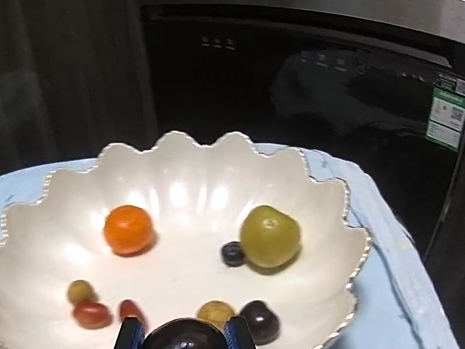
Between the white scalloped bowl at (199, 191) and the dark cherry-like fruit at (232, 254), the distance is 8.6 cm.
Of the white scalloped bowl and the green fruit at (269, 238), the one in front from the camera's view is the green fruit.
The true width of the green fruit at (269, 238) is 4.6 cm.
